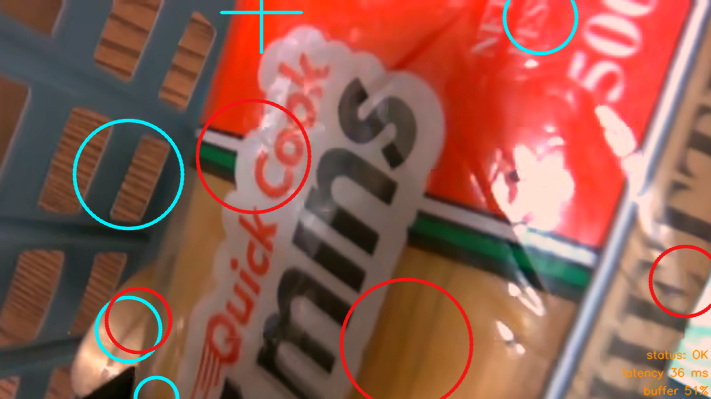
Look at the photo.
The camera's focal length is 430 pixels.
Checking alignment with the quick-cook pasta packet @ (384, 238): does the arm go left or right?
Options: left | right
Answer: right
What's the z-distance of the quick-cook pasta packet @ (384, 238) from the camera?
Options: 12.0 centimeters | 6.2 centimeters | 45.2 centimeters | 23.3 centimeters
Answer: 6.2 centimeters
